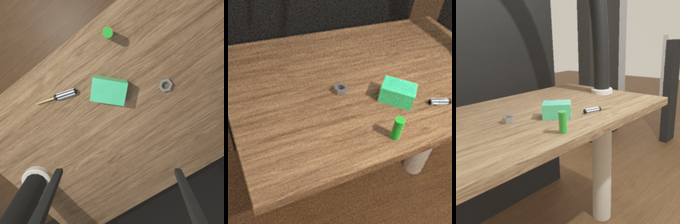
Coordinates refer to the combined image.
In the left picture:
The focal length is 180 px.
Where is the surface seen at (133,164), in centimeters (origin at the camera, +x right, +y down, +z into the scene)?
(6.9, 16.4, 56.9)

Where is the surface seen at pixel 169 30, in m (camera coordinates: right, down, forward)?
(0.140, -0.200, 0.437)

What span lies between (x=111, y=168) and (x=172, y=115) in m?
0.251

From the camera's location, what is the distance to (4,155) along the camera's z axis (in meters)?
0.556

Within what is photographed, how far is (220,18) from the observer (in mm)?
427

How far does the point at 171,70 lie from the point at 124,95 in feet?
0.484

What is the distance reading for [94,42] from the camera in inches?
17.58

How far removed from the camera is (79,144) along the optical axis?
545 millimetres

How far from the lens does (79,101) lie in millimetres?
499

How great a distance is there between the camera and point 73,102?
1.639ft

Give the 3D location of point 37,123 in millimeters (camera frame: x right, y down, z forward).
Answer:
(-212, 32, 521)

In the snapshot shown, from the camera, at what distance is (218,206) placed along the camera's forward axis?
570 mm

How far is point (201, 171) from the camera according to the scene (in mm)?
712

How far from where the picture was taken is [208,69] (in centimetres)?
46.9
